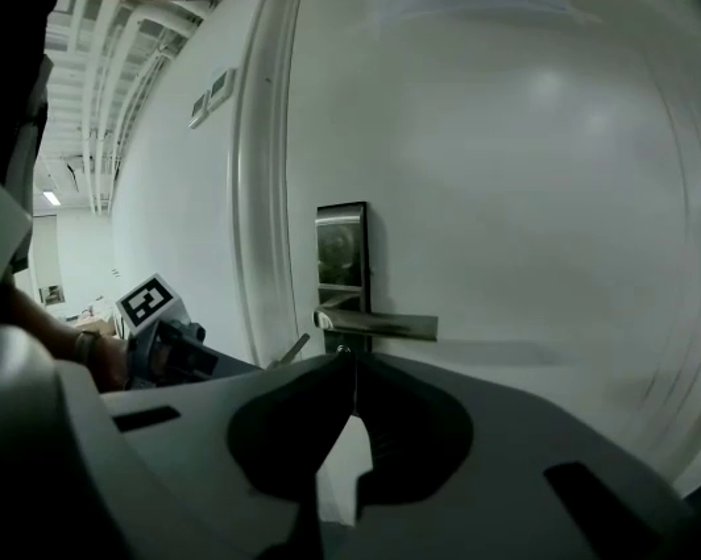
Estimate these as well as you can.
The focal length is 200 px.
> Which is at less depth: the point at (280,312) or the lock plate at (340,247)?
the lock plate at (340,247)
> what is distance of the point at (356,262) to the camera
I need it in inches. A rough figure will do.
~9 inches
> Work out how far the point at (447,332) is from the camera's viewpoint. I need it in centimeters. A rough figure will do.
~21 centimeters
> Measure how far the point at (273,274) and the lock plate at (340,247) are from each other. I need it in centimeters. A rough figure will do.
~13 centimeters
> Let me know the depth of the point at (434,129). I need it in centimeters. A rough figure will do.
~17 centimeters
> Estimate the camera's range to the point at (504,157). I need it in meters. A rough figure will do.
~0.15 meters
